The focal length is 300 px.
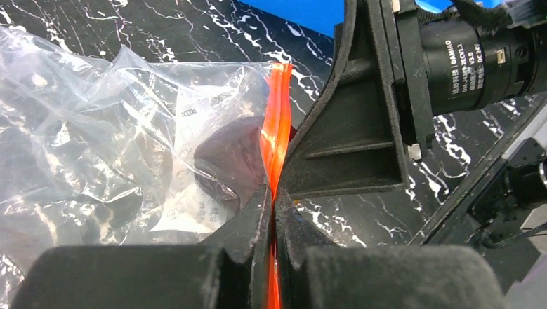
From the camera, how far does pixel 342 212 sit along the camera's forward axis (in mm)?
385

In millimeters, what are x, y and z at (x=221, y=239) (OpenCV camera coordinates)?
(-14, 24, 84)

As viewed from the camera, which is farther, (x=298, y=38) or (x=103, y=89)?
(x=298, y=38)

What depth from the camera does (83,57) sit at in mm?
384

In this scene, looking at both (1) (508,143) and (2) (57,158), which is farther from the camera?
(1) (508,143)

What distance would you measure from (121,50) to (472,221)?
0.536 m

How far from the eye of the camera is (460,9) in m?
0.164

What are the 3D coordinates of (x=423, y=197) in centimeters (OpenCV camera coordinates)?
(20.9, 6.1, 41.7)

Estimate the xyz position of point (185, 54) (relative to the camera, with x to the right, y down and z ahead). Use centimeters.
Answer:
(-12.1, -13.7, 41.6)

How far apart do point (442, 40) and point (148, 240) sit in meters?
0.320

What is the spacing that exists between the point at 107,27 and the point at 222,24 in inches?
6.12

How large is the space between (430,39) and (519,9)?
46 mm

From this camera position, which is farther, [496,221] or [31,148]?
[496,221]

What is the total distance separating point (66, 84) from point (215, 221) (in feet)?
0.818

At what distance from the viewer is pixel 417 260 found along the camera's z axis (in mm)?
32

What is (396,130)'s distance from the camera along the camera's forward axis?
0.142m

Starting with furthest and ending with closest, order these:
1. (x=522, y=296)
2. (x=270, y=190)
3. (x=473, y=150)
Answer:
(x=473, y=150)
(x=522, y=296)
(x=270, y=190)

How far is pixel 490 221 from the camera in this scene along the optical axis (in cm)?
42.3

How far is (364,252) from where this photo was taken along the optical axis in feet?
0.109

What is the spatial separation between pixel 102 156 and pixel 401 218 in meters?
0.381

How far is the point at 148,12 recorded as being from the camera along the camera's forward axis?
42.7 cm

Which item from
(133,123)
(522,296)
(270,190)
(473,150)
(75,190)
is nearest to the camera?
(270,190)

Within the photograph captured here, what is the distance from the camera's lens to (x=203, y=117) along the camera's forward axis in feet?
1.289
